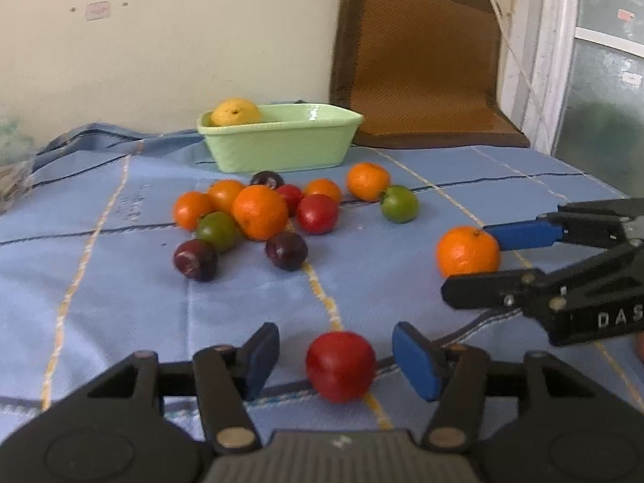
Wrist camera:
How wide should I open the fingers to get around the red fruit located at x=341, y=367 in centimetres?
Somewhere near 2.8cm.
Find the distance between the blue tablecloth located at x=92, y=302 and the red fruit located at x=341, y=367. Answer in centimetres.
My estimate is 15.4cm.
